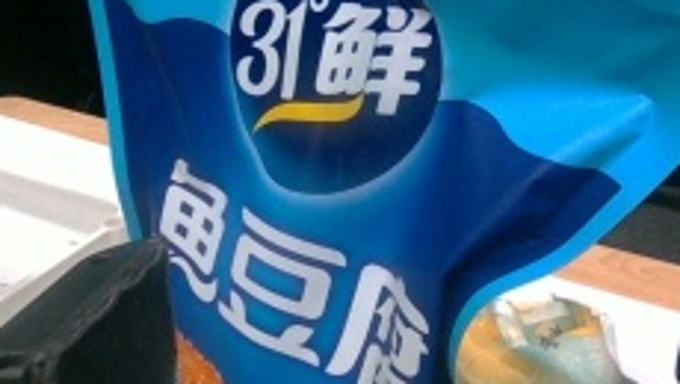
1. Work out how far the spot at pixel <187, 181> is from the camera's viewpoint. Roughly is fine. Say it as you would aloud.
Twenty centimetres
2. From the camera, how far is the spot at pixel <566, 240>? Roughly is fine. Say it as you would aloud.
Thirteen centimetres
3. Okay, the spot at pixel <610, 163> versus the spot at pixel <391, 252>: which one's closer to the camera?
The spot at pixel <610, 163>
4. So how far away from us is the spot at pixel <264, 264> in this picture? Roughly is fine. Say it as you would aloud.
Eighteen centimetres
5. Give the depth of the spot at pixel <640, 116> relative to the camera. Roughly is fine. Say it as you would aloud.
Twelve centimetres
